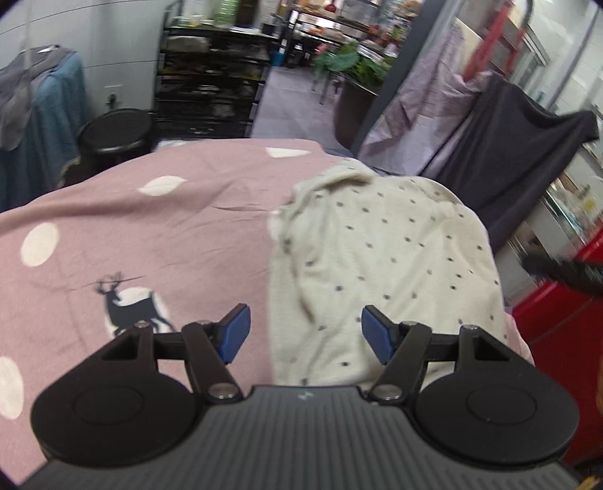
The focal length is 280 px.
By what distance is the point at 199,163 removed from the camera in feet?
1.190

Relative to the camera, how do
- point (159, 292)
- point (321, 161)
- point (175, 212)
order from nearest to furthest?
point (159, 292) → point (175, 212) → point (321, 161)

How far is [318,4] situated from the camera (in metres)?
2.895

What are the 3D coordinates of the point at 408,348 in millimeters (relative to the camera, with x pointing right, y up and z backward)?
(33, -34, -80)

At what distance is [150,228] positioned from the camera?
0.294 m

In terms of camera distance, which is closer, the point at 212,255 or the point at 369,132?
the point at 212,255

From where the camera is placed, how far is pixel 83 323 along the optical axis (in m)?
0.208

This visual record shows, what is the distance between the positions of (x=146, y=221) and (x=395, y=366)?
1.043 feet

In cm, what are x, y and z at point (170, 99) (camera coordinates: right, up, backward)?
(-41.1, 43.7, -71.0)

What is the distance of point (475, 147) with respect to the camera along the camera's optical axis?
3.267ft

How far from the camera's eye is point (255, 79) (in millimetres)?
757

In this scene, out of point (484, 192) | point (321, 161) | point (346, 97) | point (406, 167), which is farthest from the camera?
point (346, 97)

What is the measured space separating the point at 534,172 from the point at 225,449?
1.257 metres

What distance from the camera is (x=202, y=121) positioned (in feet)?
2.631

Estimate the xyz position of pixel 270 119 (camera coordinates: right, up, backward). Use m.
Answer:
(-0.286, 1.028, -2.193)

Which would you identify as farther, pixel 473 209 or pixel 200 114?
pixel 473 209

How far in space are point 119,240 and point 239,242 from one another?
150mm

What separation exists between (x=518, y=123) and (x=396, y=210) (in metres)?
1.031

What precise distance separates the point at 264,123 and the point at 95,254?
2099 mm

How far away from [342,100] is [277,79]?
136.1 centimetres

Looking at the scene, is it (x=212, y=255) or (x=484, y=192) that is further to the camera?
(x=484, y=192)

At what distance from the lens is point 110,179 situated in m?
0.315

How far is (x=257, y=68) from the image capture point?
72.9 cm
